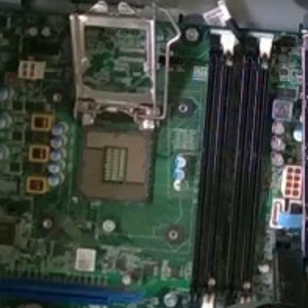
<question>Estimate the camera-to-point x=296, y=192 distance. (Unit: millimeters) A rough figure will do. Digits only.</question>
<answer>351</answer>
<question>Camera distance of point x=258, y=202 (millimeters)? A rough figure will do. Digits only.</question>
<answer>361</answer>
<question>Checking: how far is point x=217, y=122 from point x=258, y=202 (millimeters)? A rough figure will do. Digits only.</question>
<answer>52</answer>
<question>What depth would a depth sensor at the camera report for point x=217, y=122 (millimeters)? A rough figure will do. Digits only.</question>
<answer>358</answer>
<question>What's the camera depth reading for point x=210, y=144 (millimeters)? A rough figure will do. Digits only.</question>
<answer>361</answer>
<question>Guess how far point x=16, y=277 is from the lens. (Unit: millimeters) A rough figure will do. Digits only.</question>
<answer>399</answer>
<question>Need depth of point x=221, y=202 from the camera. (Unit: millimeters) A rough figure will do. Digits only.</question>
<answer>364</answer>
